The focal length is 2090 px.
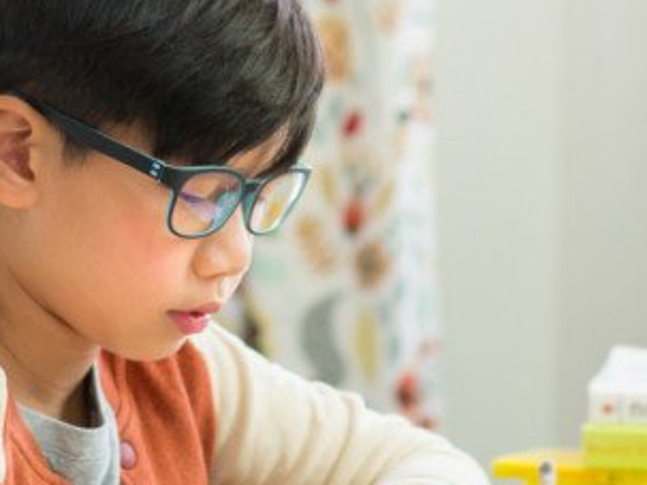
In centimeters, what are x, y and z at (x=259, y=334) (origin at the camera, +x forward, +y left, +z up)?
(259, 8, -11)

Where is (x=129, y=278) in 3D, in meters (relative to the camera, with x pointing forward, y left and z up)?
(1.40, 0.13, -0.02)

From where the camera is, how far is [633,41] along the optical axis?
2857 mm

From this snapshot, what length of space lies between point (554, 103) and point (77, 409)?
147 centimetres

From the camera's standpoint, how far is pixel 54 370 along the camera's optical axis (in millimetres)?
1489

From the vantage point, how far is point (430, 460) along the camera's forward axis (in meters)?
1.64

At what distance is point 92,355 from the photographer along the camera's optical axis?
4.94 feet

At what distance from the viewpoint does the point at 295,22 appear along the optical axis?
1.44 meters

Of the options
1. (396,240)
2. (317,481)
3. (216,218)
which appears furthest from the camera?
(396,240)

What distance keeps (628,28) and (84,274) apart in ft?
5.22

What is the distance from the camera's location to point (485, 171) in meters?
2.90

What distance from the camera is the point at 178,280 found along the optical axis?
141 cm

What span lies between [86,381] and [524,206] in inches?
56.7

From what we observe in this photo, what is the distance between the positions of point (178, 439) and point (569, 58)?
56.0 inches

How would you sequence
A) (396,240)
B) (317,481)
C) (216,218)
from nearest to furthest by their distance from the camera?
(216,218), (317,481), (396,240)

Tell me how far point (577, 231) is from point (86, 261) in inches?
62.1

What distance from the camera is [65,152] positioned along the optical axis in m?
1.40

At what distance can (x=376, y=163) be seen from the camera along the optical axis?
2.61m

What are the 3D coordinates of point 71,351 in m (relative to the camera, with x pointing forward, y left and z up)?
(1.48, 0.18, -0.08)

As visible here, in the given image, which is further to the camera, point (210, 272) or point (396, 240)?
point (396, 240)

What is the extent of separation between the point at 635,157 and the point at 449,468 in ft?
4.22

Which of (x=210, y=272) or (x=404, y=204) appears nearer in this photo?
(x=210, y=272)

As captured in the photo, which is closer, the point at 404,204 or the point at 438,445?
the point at 438,445
